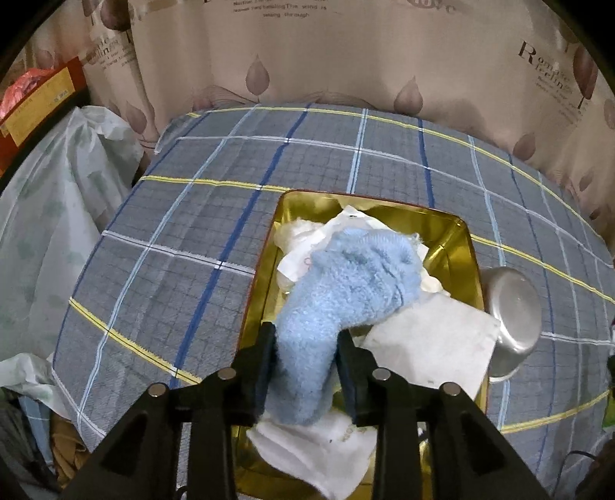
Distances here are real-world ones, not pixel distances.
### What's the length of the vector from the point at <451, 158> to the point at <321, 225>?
roughly 27.9 cm

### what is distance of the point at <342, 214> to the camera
The camera is 20.9 cm from the point at <342, 214>.

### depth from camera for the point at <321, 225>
I'd say 20.4 cm.

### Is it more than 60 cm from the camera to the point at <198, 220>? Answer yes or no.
no

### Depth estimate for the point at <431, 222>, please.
Looks like 19.5 cm.

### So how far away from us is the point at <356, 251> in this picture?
Around 11.2 cm.

